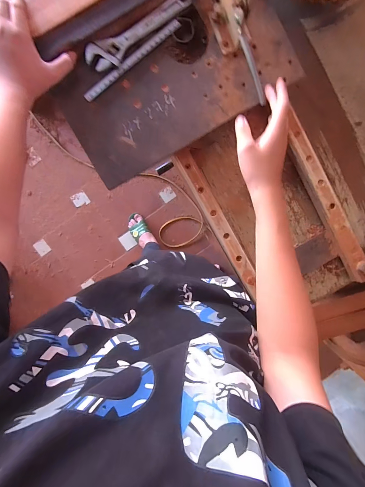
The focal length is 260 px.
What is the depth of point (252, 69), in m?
0.401
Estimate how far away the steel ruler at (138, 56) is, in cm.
42.8
